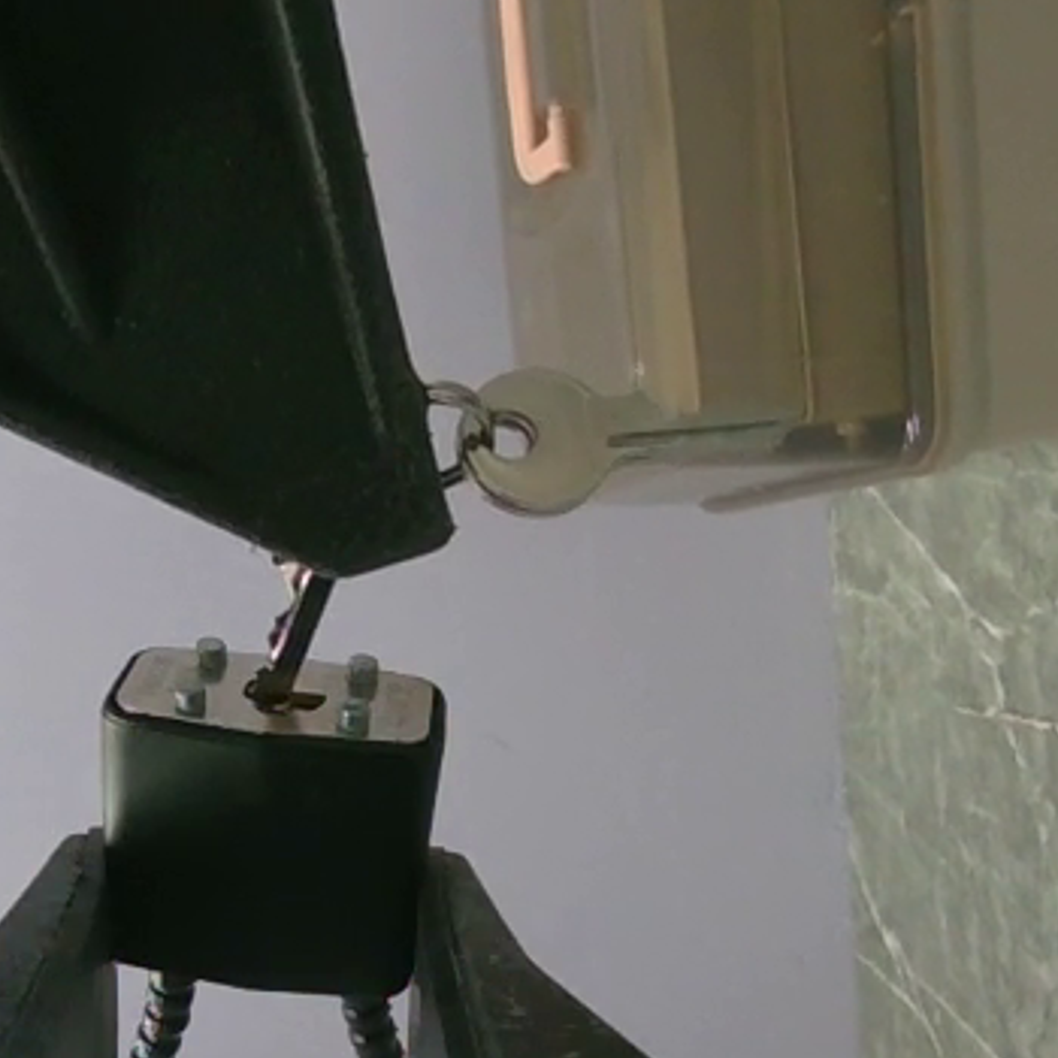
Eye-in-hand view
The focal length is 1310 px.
Looking at the small black padlock, how wide is it? No need to be exact. Answer: 3cm
Report the depth value at the small black padlock. No need to be exact. Answer: 13cm
